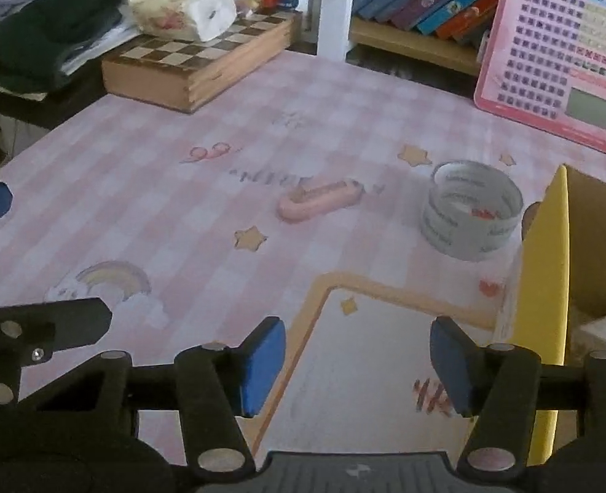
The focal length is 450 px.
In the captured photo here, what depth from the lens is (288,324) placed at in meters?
0.30

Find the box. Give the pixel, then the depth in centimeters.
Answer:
(546, 294), 19.7 centimeters

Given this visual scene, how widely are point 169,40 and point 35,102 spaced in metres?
0.20

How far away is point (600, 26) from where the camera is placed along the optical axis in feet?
1.46

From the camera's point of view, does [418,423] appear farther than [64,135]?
No

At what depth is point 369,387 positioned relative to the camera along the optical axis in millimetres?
272

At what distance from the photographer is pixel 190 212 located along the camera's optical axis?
376mm

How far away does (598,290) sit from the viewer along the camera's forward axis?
0.955ft

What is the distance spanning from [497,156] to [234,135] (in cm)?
28.5

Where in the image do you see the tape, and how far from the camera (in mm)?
[469, 217], 326 mm

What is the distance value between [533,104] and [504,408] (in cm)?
55.4

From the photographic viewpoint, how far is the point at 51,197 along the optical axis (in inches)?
15.04

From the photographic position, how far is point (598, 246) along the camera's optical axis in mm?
268

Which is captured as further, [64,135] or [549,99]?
[549,99]

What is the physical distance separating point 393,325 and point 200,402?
0.24 metres

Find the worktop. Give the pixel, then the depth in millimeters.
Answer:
(156, 189), 394 millimeters

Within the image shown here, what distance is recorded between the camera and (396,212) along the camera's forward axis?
0.39 metres

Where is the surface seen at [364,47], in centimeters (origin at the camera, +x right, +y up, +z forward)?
(9.0, 30.7, 65.8)

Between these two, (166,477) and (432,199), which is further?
(432,199)

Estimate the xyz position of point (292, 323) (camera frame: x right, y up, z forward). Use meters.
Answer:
(-0.007, -0.051, 0.304)
